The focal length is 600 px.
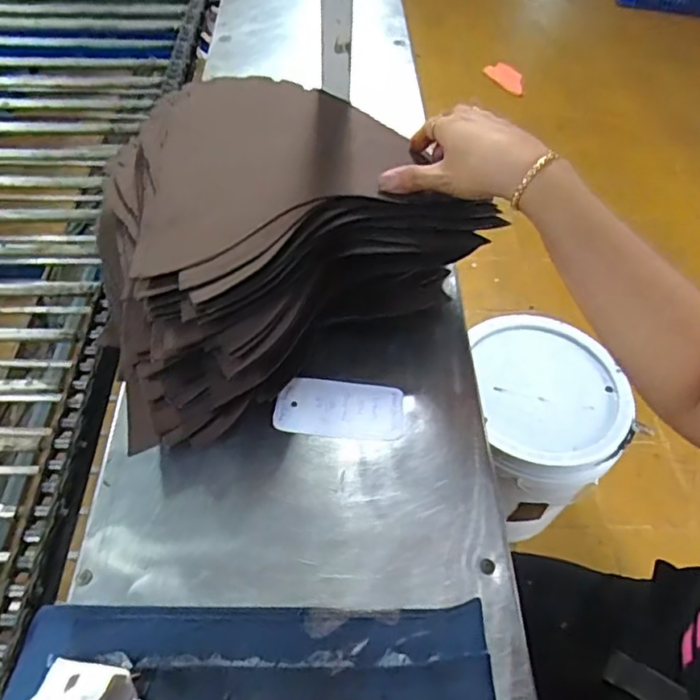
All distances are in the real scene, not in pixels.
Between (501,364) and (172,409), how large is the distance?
2.277 ft

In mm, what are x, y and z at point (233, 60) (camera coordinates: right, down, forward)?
(-172, -427, 881)

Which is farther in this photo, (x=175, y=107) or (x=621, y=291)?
(x=175, y=107)

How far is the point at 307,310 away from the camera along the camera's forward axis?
45.9 cm

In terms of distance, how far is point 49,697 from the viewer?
1.111 feet

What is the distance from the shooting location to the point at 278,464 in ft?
1.521

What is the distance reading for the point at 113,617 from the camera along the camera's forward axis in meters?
0.383

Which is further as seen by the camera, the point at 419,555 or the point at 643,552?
the point at 643,552

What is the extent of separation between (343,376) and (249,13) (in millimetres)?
732

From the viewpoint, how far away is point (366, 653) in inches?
14.74

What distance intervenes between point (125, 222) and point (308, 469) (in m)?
0.248

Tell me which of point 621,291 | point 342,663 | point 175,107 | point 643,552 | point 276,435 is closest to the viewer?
point 342,663

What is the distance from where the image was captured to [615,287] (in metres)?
0.415

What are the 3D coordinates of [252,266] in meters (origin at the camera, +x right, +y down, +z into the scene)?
(-0.070, -0.060, 0.430)

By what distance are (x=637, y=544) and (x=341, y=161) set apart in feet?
3.428

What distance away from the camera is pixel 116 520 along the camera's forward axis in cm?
42.9

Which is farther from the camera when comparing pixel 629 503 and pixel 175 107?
pixel 629 503

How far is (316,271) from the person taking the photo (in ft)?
1.502

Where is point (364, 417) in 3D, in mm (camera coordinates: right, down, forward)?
(12, 55, 487)

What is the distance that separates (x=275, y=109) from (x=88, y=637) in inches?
18.00

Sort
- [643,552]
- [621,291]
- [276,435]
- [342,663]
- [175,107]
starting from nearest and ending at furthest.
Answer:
[342,663]
[621,291]
[276,435]
[175,107]
[643,552]

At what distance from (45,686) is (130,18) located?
3.237 feet

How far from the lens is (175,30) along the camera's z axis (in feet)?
3.063
